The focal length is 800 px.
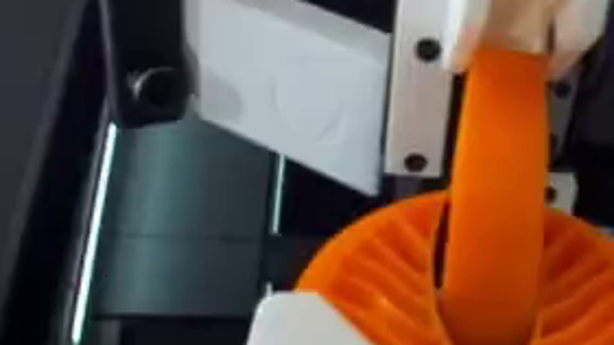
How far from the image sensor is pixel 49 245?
301.8 centimetres

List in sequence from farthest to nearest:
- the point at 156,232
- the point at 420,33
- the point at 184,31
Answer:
1. the point at 156,232
2. the point at 184,31
3. the point at 420,33

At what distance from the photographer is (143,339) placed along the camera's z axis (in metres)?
2.265

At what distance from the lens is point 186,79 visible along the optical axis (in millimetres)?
318

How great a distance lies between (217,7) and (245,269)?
12.262 feet

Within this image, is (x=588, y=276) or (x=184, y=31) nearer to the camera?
(x=588, y=276)

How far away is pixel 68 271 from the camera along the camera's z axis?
10.483 ft

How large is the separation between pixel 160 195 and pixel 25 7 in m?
1.244

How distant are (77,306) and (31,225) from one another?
22.42 inches

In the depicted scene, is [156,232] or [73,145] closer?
[73,145]

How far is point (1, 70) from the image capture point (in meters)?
3.051

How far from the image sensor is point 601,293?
0.122 metres

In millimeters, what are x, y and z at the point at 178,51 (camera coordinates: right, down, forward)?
(-46, -45, 314)

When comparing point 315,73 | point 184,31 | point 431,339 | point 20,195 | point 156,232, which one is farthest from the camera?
point 156,232

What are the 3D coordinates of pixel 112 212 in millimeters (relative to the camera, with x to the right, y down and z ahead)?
(-910, 197, 4108)

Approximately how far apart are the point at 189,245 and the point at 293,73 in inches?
150.17

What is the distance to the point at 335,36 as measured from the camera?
0.272 metres

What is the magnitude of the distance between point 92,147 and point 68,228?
0.366m

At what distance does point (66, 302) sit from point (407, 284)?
3230 mm

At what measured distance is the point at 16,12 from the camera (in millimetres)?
3125

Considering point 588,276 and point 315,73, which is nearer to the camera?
point 588,276

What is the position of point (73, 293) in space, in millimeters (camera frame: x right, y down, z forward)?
(-871, 467, 3284)

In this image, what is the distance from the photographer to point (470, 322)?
0.125 metres
